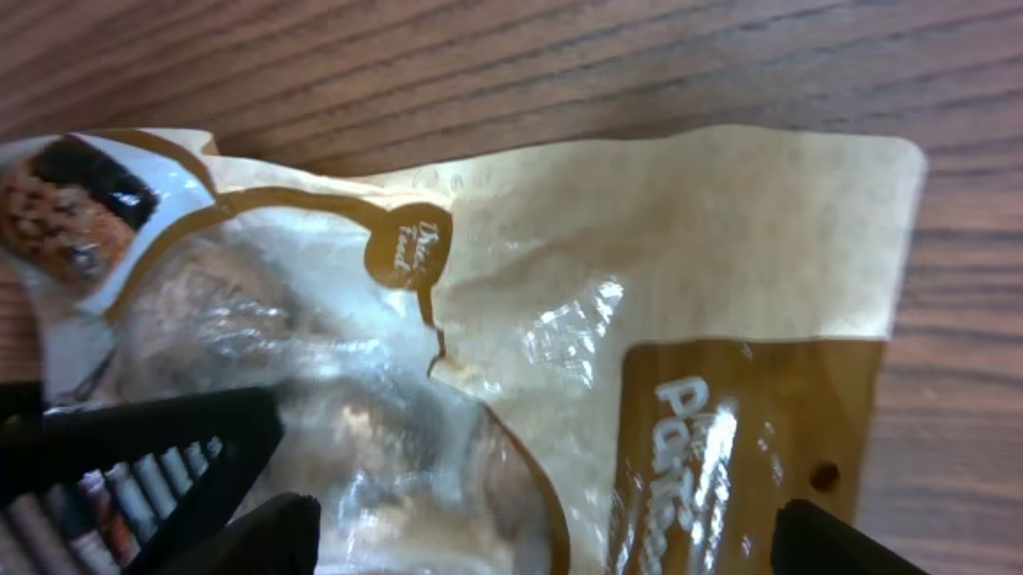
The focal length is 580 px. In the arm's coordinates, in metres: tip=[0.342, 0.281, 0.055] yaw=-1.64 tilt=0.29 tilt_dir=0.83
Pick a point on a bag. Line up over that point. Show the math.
Bag: at (560, 329)
Where the gripper would land: (598, 405)
Error right in the image ≈ -0.009 m
Error up in the image ≈ 0.018 m
Image right, in the arm's axes = (cos(yaw), sin(yaw)) = (cos(-1.64), sin(-1.64)) = (-0.069, -0.998)
Image up, in the arm's axes = (-sin(yaw), cos(yaw)) = (0.998, -0.069)
Move = error right · image right + error up · image up = -0.009 · (-0.069, -0.998) + 0.018 · (0.998, -0.069) = (0.019, 0.008) m
Target = tip + move = (0.342, 0.281) + (0.019, 0.008) = (0.361, 0.289) m
Length of the move = √(0.019² + 0.008²) = 0.021 m
Already lined up (within 0.02 m)? 0.021 ≥ 0.02, so no
